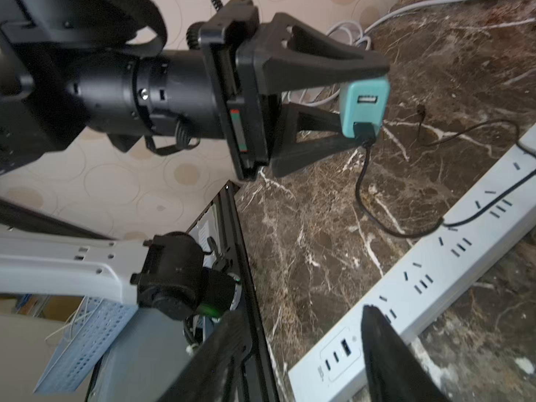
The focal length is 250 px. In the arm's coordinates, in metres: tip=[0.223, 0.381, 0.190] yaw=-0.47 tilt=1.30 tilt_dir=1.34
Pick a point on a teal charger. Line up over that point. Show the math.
Teal charger: pixel (364, 94)
Where the gripper would land: (446, 375)
Gap right in the picture ~ 0.045 m, after correcting for the viewing angle (in raw pixels, the point is left of the landing spot)
Gap up in the picture ~ 0.114 m
Picture right, in the arm's axes = (cos(yaw), sin(yaw)) = (cos(-0.47), sin(-0.47)) = (0.892, -0.453)
Picture up, in the arm's axes = (-sin(yaw), cos(yaw)) = (0.453, 0.892)
Move = gap right * picture right + gap up * picture up = 0.045 * (0.892, -0.453) + 0.114 * (0.453, 0.892) = (0.092, 0.081) m
Goal = tip + move = (0.223, 0.381) + (0.092, 0.081) = (0.315, 0.462) m
Length of the move = sqrt(0.092**2 + 0.081**2) = 0.123 m
Lined up to begin with (within 0.02 m)? 0.123 >= 0.02, so no
